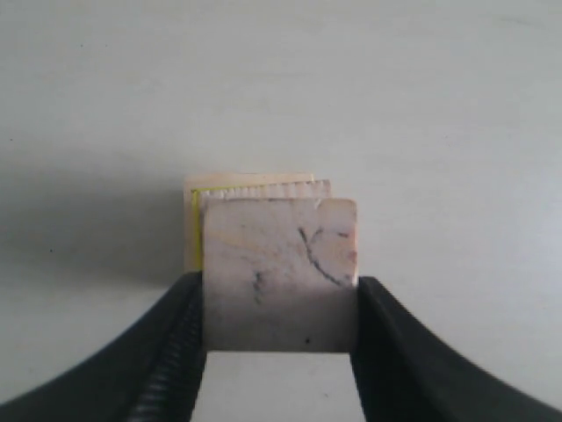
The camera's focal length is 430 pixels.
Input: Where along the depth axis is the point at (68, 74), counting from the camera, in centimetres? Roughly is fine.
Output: About 34 cm from the camera.
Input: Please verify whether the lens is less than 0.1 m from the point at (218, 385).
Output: yes
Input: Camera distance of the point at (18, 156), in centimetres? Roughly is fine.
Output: About 33 cm.
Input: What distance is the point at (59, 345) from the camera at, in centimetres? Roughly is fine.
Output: Looks like 31 cm.
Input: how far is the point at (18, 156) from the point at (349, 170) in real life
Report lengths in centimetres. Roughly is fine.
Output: Straight line: 26 cm.
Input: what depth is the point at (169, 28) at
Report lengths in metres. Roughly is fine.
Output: 0.35 m, roughly.
